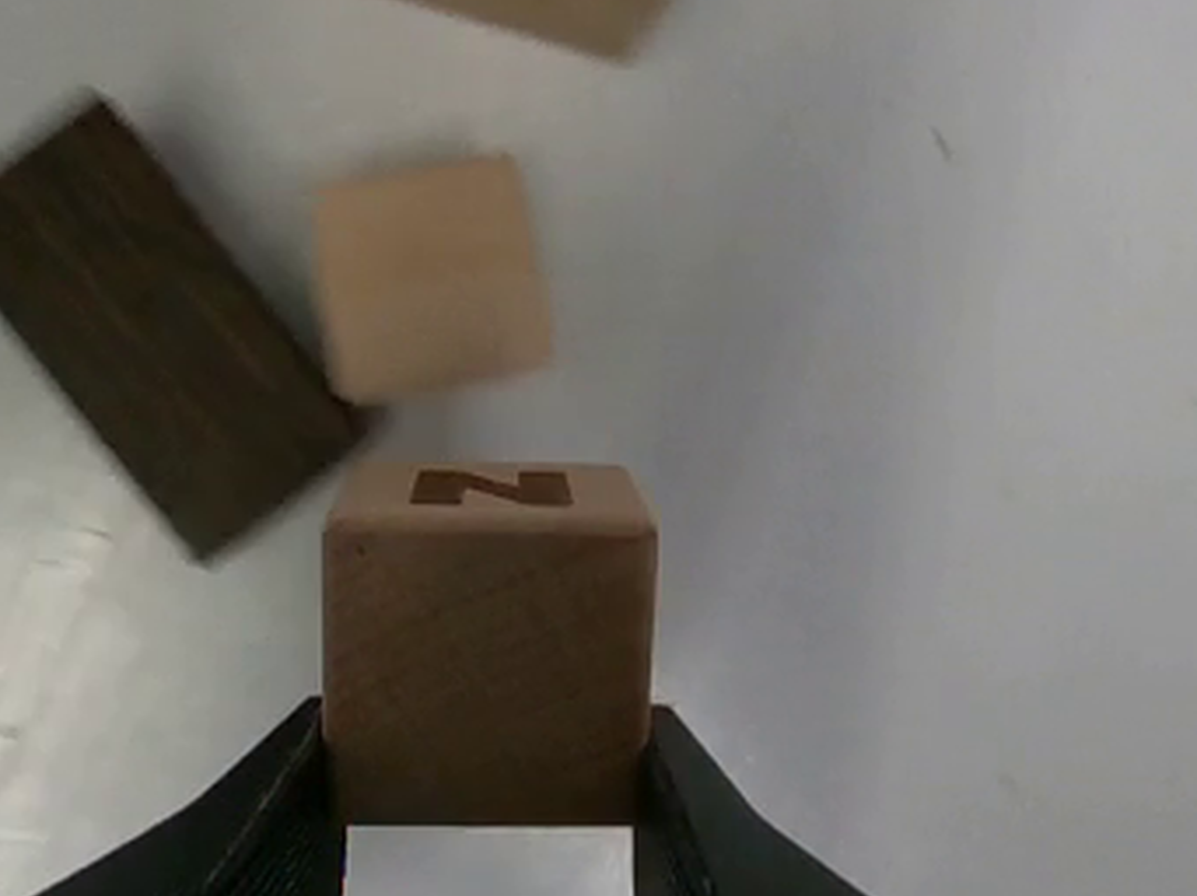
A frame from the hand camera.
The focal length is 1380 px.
Prompt: Where should a robot be, right or left of the dark brown cuboid, to pull it away from the side edge of the picture it's nearest?
Response: right

Prompt: Suppose the small tan cube at (x=432, y=271) is dragged straight away from the dark brown cuboid. Which way does it move in the camera's view, left or right?
Response: right

